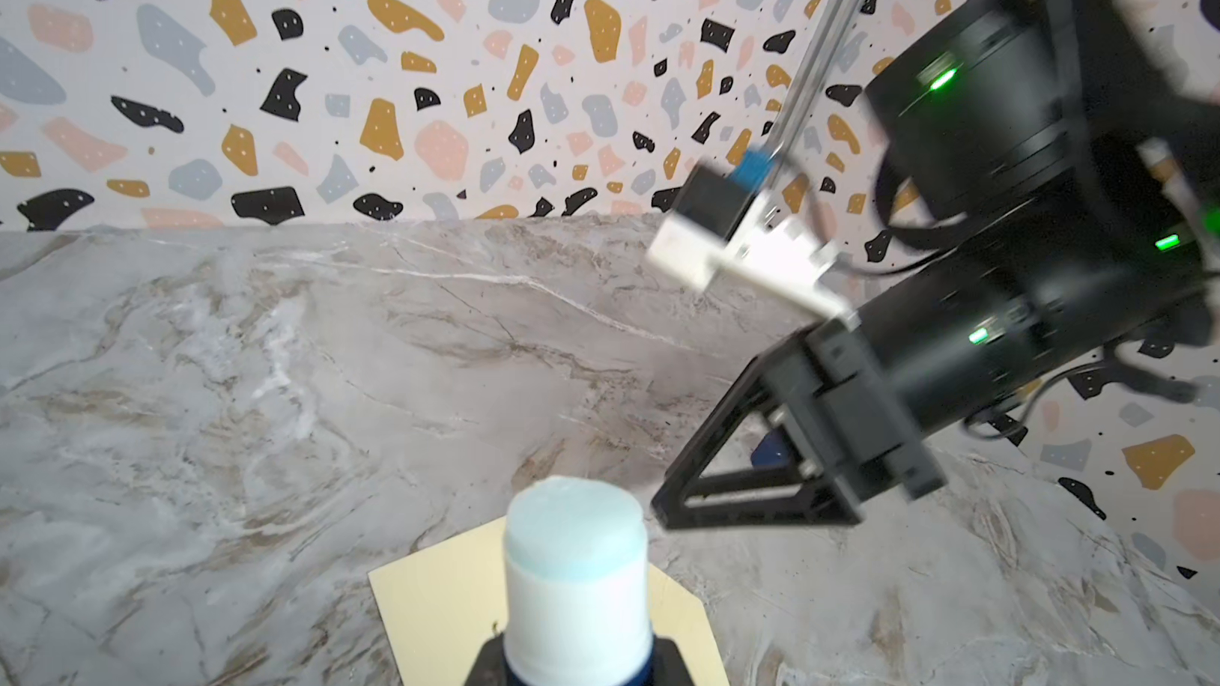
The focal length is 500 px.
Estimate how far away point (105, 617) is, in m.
0.240
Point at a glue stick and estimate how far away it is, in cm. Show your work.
Position in the image: (578, 620)
Edges: (504, 644), (652, 644)
Size in pixels = 652 - 504 = 148 px
Real size: about 2.4 cm
Depth = focal length * real size / size in pixels = 500 * 2.4 / 148 = 8.1 cm
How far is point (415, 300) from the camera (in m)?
0.448
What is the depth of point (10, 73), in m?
0.354
